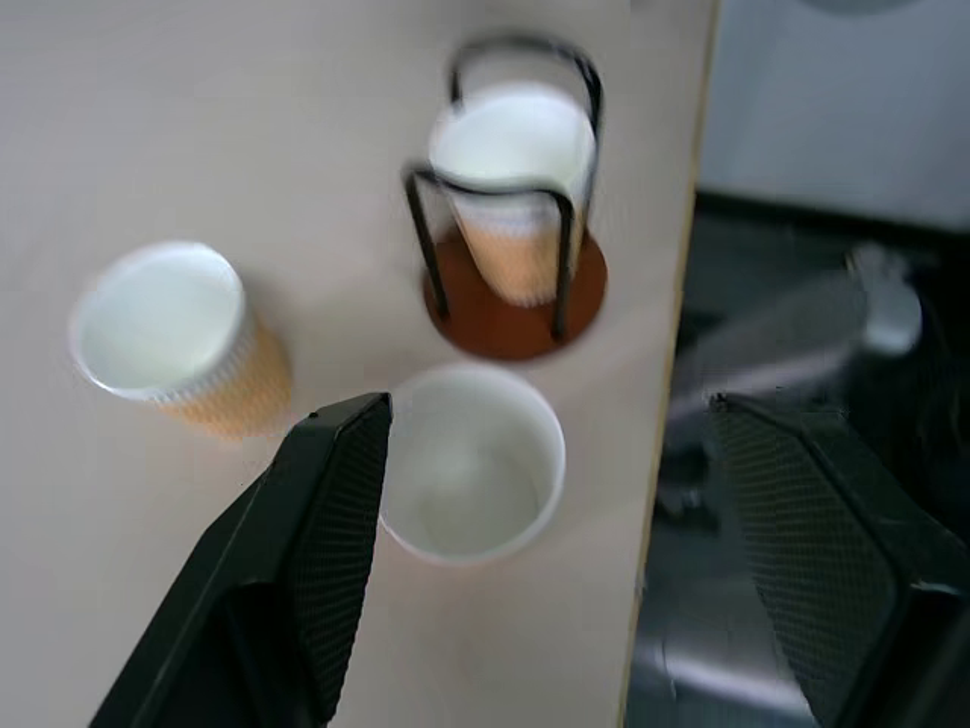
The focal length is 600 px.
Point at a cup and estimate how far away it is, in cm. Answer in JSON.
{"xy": [170, 337], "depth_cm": 29.1}
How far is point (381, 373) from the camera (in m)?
0.331
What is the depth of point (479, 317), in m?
0.337
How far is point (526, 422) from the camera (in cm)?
28.4
